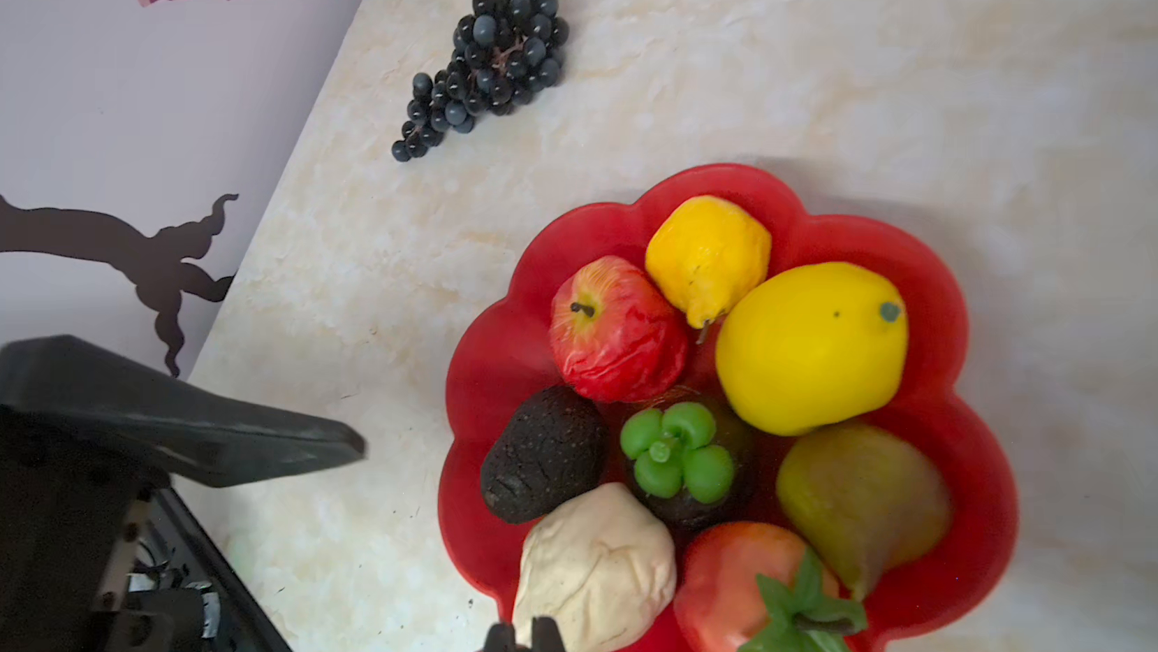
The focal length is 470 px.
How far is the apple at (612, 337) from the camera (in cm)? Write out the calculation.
True size ≈ 6.2 cm
Edges: (564, 380), (661, 295)
Size in the image = √((661 - 564)² + (380 - 295)²) = 129 px
Depth = focal length × true size / size in the image = 470 × 6.2 / 129 = 22.6 cm
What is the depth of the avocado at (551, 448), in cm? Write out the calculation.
True size ≈ 7.2 cm
Edges: (480, 488), (603, 419)
Size in the image = √((603 - 480)² + (488 - 419)²) = 141 px
Depth = focal length × true size / size in the image = 470 × 7.2 / 141 = 24.0 cm
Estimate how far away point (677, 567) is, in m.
0.22
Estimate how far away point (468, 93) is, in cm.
38.4
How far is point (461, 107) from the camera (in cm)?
39.7
